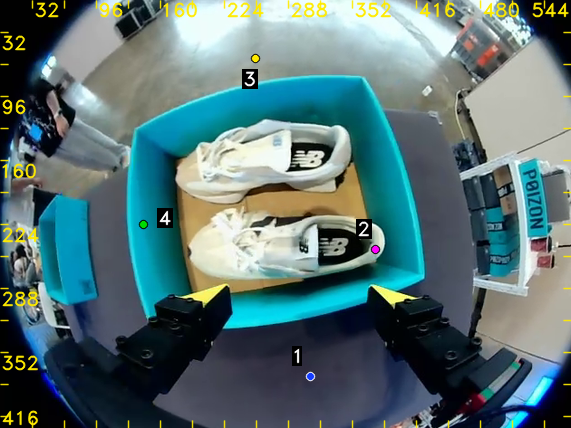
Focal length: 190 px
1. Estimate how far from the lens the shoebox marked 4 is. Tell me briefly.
About 0.225m from the camera.
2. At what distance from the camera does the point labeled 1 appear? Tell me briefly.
Roughly 0.292m from the viewpoint.
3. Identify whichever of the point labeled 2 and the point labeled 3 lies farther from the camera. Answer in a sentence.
It would be the point labeled 3.
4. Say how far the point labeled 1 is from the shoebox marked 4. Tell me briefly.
~0.422m
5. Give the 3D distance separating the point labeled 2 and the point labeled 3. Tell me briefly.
About 1.852m, straight-line.
